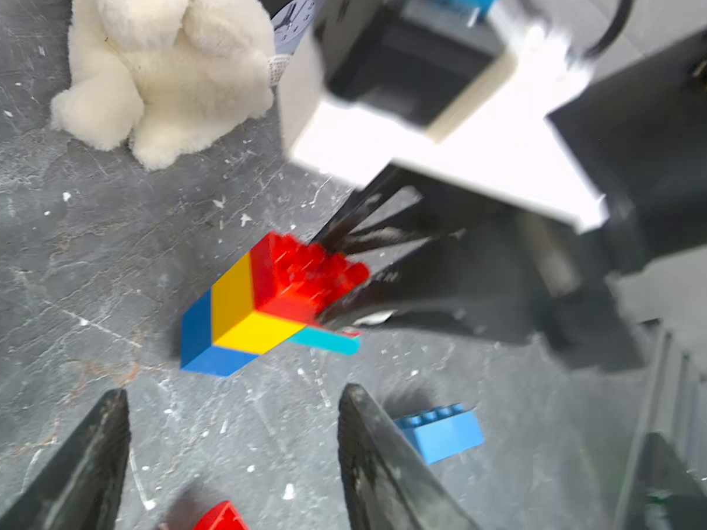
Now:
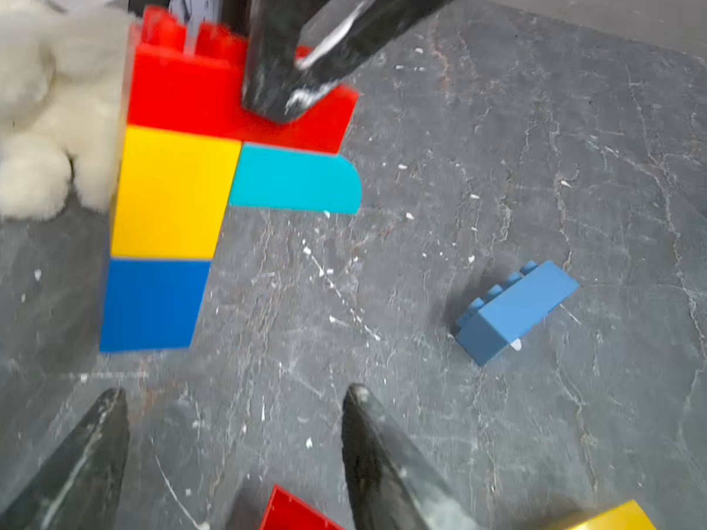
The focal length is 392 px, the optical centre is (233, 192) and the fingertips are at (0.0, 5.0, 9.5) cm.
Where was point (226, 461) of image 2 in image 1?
[183, 455]
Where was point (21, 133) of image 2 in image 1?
[108, 52]
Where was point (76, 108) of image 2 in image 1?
[175, 64]
